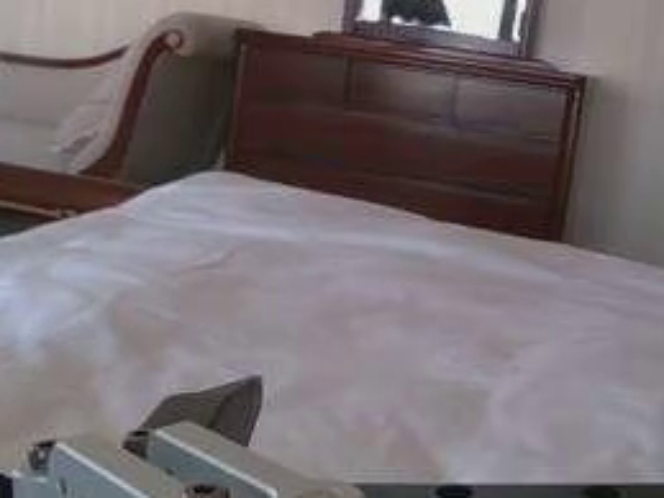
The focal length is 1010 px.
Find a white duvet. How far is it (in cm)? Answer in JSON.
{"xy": [424, 350], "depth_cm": 97.8}
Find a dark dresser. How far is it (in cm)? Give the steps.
Position in the image: (452, 134)
Endpoints: (236, 102), (573, 155)
Apparent size = √((573 − 236)² + (155 − 102)²) = 341 px
Real size ≈ 112.1 cm
Distance from the camera = focal length × real size / apparent size = 1010 × 112.1 / 341 = 332.0 cm
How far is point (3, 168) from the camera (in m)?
1.882
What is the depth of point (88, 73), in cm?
381.7
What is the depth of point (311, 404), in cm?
80.5
